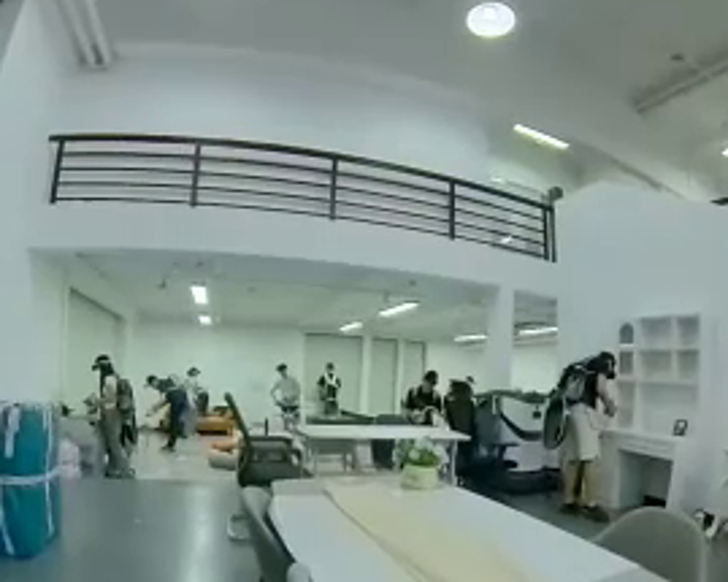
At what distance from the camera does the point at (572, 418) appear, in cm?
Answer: 342.7
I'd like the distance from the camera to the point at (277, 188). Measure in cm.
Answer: 473.3
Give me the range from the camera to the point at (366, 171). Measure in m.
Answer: 5.138
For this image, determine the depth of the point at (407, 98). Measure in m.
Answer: 5.666
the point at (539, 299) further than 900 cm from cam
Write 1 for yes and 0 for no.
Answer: 0
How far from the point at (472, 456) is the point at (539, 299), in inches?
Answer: 117.2
